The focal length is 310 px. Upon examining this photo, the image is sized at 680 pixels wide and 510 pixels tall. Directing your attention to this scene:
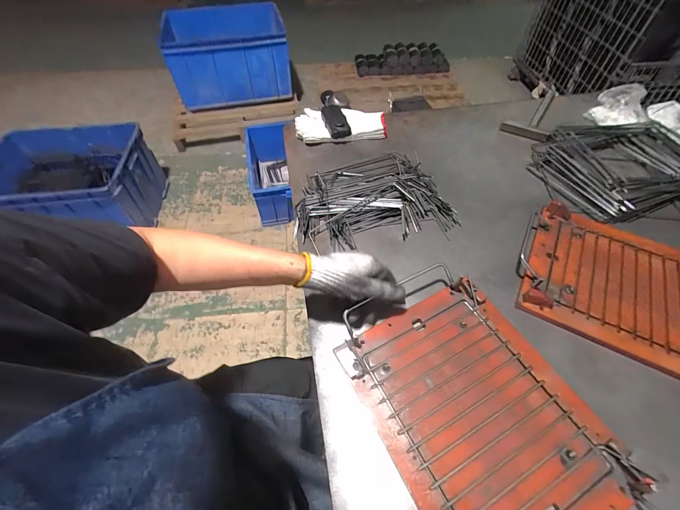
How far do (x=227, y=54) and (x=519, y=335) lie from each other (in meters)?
1.958

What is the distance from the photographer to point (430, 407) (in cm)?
39.4

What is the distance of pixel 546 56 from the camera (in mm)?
2044

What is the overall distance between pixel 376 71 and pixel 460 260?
2.056m

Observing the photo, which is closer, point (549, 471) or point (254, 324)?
point (549, 471)

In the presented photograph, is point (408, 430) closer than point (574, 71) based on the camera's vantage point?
Yes

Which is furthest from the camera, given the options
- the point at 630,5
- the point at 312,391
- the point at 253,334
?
the point at 630,5

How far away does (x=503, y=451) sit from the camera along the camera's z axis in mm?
363

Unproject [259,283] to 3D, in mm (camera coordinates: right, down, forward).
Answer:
(-107, 37, 412)

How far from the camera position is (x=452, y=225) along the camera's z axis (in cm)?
58.2

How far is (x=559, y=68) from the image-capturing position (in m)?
1.948

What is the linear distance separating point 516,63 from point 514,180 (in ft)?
7.375

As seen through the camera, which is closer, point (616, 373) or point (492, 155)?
point (616, 373)

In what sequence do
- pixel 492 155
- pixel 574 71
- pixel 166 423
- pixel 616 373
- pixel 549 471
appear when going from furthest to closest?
pixel 574 71
pixel 492 155
pixel 616 373
pixel 549 471
pixel 166 423

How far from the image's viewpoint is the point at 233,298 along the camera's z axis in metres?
1.302

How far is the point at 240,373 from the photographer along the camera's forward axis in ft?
1.761

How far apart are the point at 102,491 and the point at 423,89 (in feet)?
7.703

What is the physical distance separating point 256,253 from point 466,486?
1.178 ft

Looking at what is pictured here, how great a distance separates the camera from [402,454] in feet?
1.194

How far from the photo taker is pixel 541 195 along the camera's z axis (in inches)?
24.68

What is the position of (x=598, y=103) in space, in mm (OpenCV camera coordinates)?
(687, -403, 827)

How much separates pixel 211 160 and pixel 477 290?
6.194ft

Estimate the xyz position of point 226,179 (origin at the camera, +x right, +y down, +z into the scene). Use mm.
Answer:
(-655, -431, 1789)
